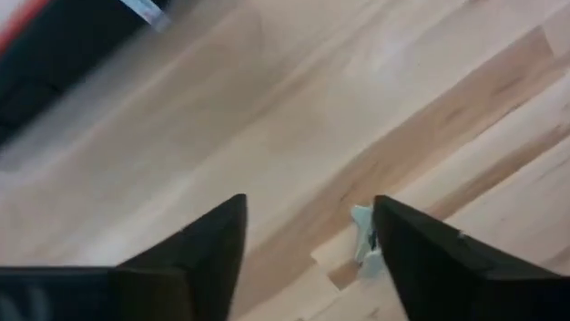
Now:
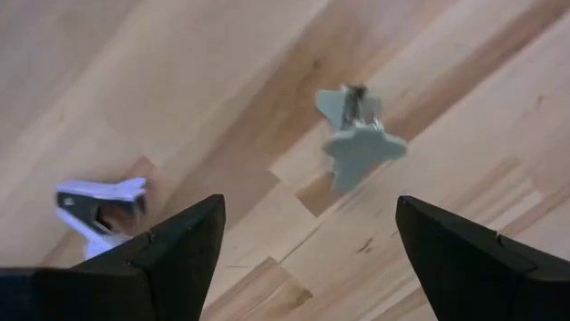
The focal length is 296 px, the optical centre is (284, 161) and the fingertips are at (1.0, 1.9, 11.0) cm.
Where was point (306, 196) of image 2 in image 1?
[334, 276]
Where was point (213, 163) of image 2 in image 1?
[271, 247]
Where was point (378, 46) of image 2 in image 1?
[398, 177]
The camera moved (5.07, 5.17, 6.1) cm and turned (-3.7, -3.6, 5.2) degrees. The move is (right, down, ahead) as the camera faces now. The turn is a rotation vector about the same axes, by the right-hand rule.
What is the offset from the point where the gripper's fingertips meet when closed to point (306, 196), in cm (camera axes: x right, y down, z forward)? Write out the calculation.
In image 1: (334, 276)
Lens distortion: small
Corrected for the turn = (334, 276) rotated by (3.7, 3.6, -5.2) degrees = (361, 250)
Disparity in x = 361 − 306 = 55 px
Pixels from centre = 361 − 284 = 77 px
Depth = (focal length × move right − pixels from centre × move ahead) ÷ disparity = (296 × 5.07 − 77 × 6.1) ÷ 55 = (1500.72 − 469.7) ÷ 55 = 1031.02 ÷ 55 = 18.7 cm
Right of the camera = (x − centre x) × depth ÷ focal length = (306 − 284) × 18.7 ÷ 296 = 1.4 cm
Down from the camera = (y − centre y) × depth ÷ focal length = (196 − 161) × 18.7 ÷ 296 = 2.2 cm
Offset = (right, down, depth) − fingertips = (1.4, 2.2, 18.7) − (1.0, 1.9, 11.0) = (0.4, 0.3, 7.7) cm
Would the fingertips close on that exact spot? no
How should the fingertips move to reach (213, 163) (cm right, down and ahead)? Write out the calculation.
In image 1: (271, 247)
Lens distortion: small
Corrected for the turn = (271, 247) rotated by (3.7, 3.6, -5.2) degrees = (297, 227)
Disparity in x = 297 − 213 = 84 px
Pixels from centre = 297 − 284 = 13 px
Depth = (focal length × move right − pixels from centre × move ahead) ÷ disparity = (296 × 5.07 − 13 × 6.1) ÷ 84 = (1500.72 − 79.3) ÷ 84 = 1421.42 ÷ 84 = 16.9 cm
Right of the camera = (x − centre x) × depth ÷ focal length = (213 − 284) × 16.9 ÷ 296 = -4.1 cm
Down from the camera = (y − centre y) × depth ÷ focal length = (163 − 161) × 16.9 ÷ 296 = 0.1 cm
Offset = (right, down, depth) − fingertips = (-4.1, 0.1, 16.9) − (1.0, 1.9, 11.0) = (-5.1, -1.8, 5.9) cm
Would the fingertips close on that exact spot? no
